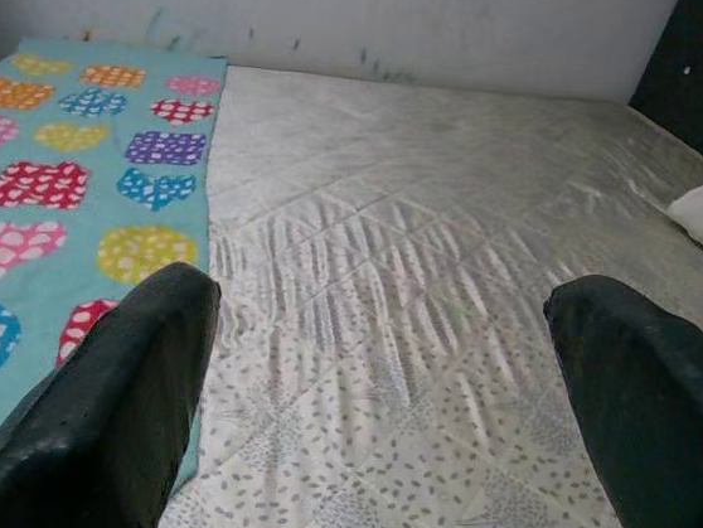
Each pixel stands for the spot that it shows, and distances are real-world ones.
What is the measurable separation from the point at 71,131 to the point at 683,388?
3.435 ft

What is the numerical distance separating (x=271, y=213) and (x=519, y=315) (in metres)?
0.405

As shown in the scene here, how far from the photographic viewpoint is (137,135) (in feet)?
3.137

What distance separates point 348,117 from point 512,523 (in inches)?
37.25

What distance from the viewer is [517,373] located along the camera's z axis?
61.8cm

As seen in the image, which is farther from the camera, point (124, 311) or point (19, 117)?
point (19, 117)

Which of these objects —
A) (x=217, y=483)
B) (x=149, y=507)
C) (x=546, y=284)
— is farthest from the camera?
(x=546, y=284)

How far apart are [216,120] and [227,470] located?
791 millimetres

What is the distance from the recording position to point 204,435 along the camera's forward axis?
49.3 centimetres

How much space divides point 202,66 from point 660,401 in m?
1.401

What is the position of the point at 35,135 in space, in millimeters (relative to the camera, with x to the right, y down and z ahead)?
(-552, -225, 892)

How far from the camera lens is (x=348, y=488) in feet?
1.548

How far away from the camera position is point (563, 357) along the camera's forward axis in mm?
101

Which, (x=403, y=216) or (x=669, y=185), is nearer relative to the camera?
(x=403, y=216)

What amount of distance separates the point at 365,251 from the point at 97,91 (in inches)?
28.32

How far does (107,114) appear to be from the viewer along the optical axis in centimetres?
100.5

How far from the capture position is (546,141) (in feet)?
4.157

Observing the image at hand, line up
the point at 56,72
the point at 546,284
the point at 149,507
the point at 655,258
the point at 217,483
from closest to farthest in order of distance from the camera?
the point at 149,507, the point at 217,483, the point at 546,284, the point at 655,258, the point at 56,72

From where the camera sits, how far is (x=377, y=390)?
566 millimetres

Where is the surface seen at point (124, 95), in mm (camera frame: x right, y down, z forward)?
(-483, -358, 1087)

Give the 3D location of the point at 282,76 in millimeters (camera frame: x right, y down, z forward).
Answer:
(-180, -494, 1356)

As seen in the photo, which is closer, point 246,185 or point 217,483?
point 217,483

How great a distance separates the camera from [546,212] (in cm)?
96.9
